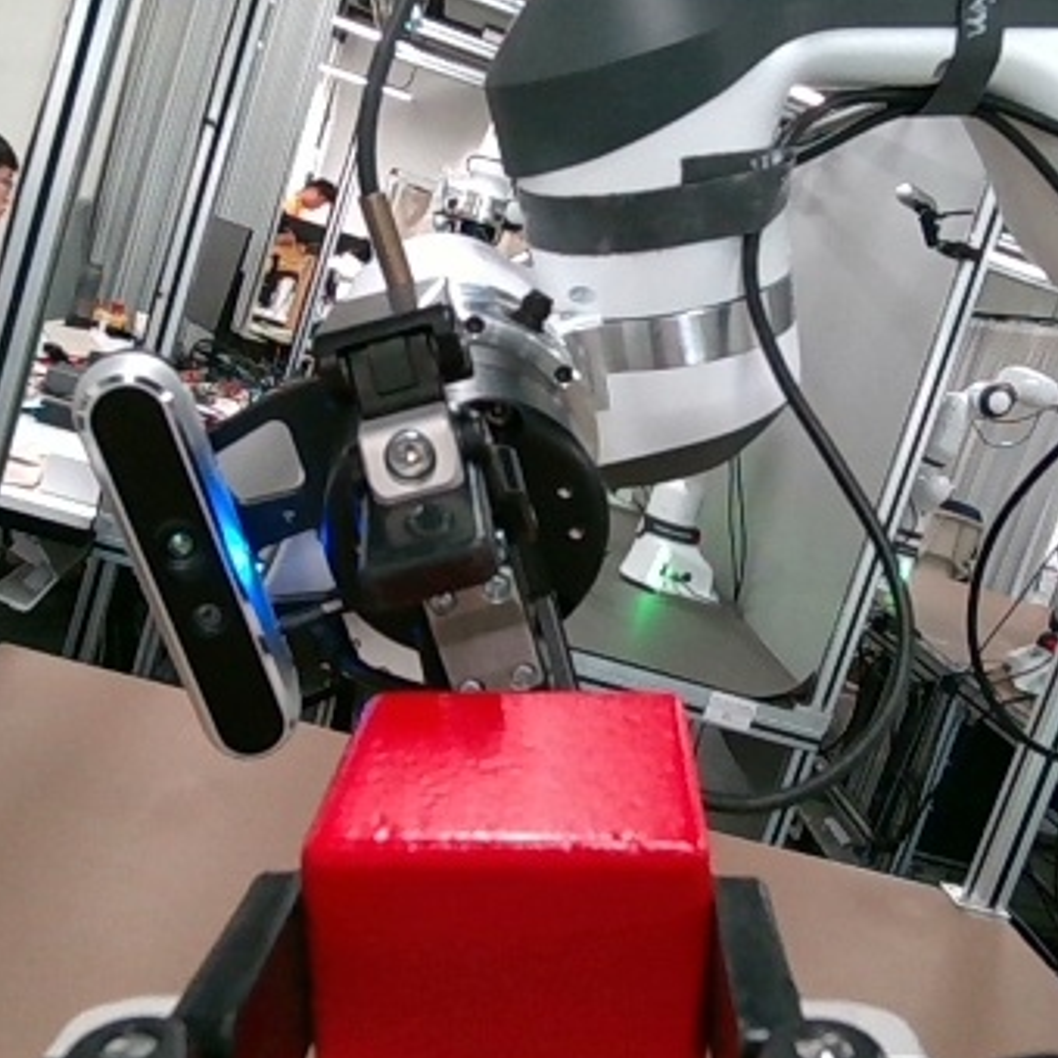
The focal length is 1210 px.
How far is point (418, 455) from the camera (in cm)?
25.9
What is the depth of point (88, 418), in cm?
25.8
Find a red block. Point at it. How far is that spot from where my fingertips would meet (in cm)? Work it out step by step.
Where the fingertips would meet: pixel (506, 939), depth ~ 16.4 cm
Red block: pixel (505, 851), depth ~ 14.1 cm
Forward = object depth - fingertip depth = 14.1 - 16.4 = -2.3 cm
Right of the fingertips ~ 0.1 cm
Down from the fingertips ~ -1.9 cm
Distance = sqrt(forward**2 + right**2 + down**2) = sqrt((-2.3)**2 + 0.1**2 + (-1.9)**2) = 3.0 cm
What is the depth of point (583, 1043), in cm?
14.5
